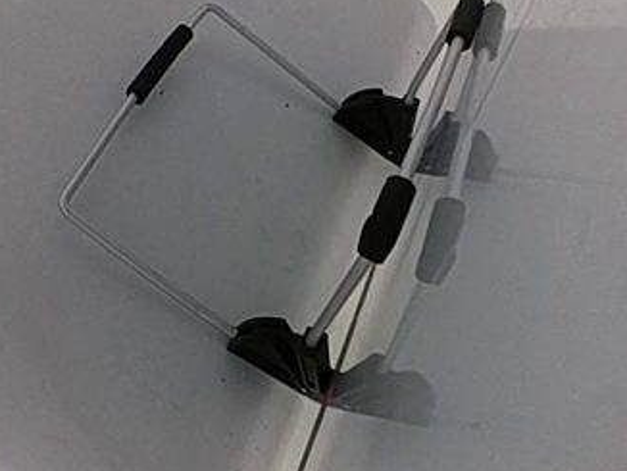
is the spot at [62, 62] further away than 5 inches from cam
Yes.

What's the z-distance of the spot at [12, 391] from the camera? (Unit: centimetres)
23.7 centimetres.

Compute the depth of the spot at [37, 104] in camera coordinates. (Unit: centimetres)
29.3 centimetres.

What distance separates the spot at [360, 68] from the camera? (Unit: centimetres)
40.7 centimetres.

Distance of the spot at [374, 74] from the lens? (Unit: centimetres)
41.1 centimetres.

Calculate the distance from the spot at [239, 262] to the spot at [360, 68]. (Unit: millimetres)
167 millimetres.

